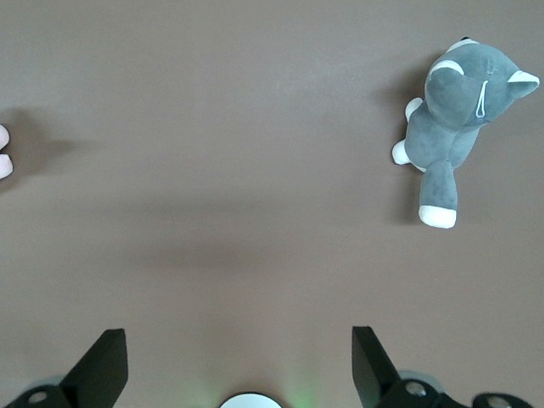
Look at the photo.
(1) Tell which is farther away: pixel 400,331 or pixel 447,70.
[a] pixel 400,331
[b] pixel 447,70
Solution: [a] pixel 400,331
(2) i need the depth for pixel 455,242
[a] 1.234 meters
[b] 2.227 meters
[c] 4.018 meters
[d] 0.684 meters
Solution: [d] 0.684 meters
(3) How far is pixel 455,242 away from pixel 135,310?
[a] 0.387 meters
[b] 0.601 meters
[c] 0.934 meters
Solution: [b] 0.601 meters
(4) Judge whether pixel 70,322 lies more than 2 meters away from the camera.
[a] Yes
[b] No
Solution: [b] No
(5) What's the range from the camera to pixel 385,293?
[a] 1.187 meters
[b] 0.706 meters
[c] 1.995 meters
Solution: [b] 0.706 meters
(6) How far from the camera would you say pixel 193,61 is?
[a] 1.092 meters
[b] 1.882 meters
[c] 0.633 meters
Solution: [c] 0.633 meters
